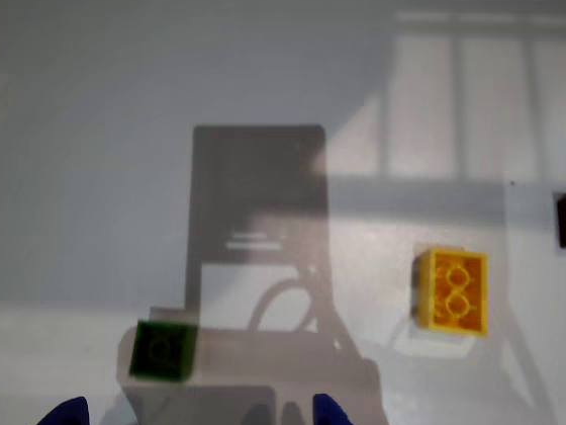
1. Distance of the surface at (531,193) from the lens? I need it in millimetres. Roughly is fine.
119 mm
2. Estimate the distance that separates the green lego at (161,349) and the surface at (370,404). I need it in millimetres. Roughly is fine.
70 mm
3. What depth does the camera see the green lego at (161,349) at? I need it in millimetres. Roughly is fine.
115 mm
4. How far is it from the surface at (373,376) over to the surface at (135,255)? I need it in millimetres. Roughly is fine.
94 mm
5. Which one is more distant from the lens: the surface at (135,255) or the surface at (510,424)?
the surface at (135,255)
6. Tell me the distance from the camera to the surface at (242,104). I need it in millimetres. Roughly is fine.
143 mm
